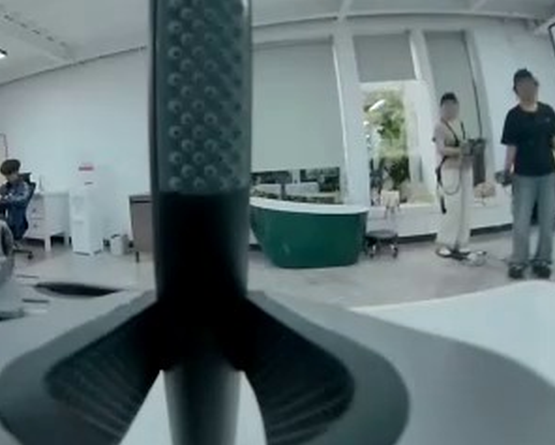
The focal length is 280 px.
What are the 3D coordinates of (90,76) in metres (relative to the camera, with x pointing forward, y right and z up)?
(2.825, -2.430, 1.862)

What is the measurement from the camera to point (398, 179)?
3.459 m

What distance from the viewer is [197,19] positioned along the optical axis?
8.0 centimetres

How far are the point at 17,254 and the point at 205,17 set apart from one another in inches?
151.71

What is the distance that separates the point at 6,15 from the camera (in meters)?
1.540

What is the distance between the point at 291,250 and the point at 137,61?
113.10 inches

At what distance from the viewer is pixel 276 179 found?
3465 millimetres

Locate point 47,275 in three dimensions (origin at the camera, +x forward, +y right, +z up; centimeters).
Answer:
(218.1, -210.8, -62.9)

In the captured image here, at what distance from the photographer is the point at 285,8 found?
262.1 cm

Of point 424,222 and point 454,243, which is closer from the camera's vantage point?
point 454,243

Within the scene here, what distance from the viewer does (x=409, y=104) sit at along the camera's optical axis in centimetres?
321.6

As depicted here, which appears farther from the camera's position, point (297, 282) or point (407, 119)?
point (407, 119)

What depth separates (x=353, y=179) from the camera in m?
3.333

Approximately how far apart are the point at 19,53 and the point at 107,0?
1944 mm

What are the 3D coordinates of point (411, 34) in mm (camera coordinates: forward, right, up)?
(2933, 1770, 2143)

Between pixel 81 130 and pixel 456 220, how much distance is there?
448.8 centimetres

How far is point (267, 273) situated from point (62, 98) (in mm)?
3523

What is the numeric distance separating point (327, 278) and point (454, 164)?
1.569m

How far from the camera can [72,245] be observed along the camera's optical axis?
3.222 m

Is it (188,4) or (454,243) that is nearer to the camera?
(188,4)

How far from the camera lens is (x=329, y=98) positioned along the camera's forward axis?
320.9cm

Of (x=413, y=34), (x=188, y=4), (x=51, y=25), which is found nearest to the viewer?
(x=188, y=4)

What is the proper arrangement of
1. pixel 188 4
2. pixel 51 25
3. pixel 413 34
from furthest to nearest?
pixel 413 34 > pixel 51 25 > pixel 188 4
